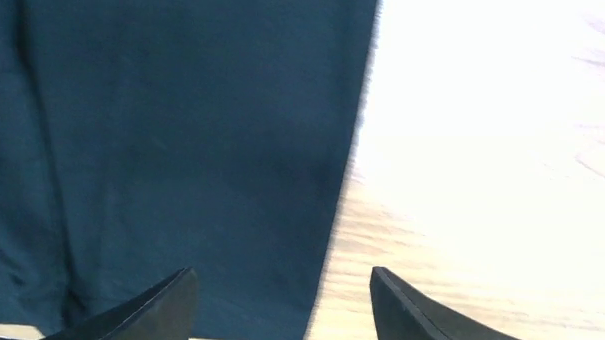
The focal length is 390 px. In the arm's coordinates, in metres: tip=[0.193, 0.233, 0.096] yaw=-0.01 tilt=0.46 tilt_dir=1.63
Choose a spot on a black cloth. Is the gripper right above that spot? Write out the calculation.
Black cloth: pixel (165, 126)
Going straight down, the gripper lands at: (292, 202)
Offset right in the picture ≈ -0.065 m
Offset up in the picture ≈ 0.044 m
Picture right, in the arm's axes = (cos(yaw), sin(yaw)) = (cos(-0.01), sin(-0.01)) = (1.000, -0.010)
Picture up, in the arm's axes = (-sin(yaw), cos(yaw)) = (0.010, 1.000)
Move = offset right × picture right + offset up × picture up = -0.065 × (1.000, -0.010) + 0.044 × (0.010, 1.000) = (-0.065, 0.045) m
New position = tip + move = (0.193, 0.233) + (-0.065, 0.045) = (0.128, 0.278) m
Length of the move = √((-0.065)² + 0.045²) = 0.079 m
Lined up (within 0.02 m)? 0.079 ≥ 0.02, so no
